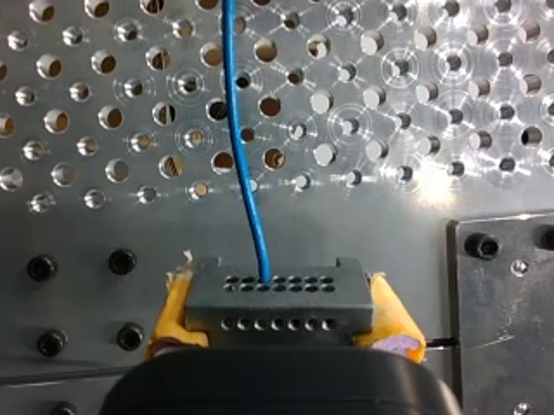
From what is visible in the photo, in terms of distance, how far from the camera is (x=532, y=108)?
20.5 cm

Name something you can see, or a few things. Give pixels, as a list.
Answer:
- blue cable (243, 156)

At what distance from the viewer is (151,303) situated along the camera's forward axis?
0.670ft

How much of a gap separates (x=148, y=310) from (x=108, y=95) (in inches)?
3.30

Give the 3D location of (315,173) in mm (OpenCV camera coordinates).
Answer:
(15, -13, 203)

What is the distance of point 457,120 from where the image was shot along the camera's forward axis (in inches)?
8.03

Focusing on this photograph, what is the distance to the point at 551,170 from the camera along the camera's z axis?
208mm

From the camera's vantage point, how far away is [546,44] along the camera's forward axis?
0.665 ft

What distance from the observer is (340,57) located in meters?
0.199

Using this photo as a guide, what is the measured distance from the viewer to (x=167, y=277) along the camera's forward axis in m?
0.204

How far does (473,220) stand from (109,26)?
0.156 metres

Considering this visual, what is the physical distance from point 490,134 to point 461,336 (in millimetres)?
81

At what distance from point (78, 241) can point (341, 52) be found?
124 mm

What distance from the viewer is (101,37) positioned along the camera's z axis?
0.193 m

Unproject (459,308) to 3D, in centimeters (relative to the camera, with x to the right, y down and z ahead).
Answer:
(7.2, 4.0, 20.7)
